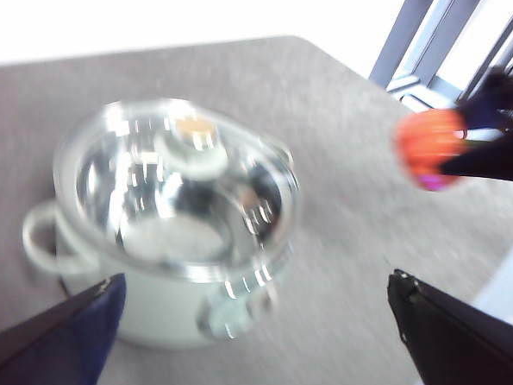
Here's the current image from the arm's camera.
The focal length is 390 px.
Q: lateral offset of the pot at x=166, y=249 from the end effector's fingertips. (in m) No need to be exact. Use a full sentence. Seen from the wrist camera, the pot at x=166, y=249 is offset from the fingertips by 0.11 metres to the left.
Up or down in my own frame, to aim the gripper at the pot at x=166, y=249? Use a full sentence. In the gripper's frame, pointing straight at the pot at x=166, y=249 requires the gripper to move down.
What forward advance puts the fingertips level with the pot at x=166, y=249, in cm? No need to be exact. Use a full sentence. The axial distance from the jaws to the pot at x=166, y=249 is 32 centimetres.
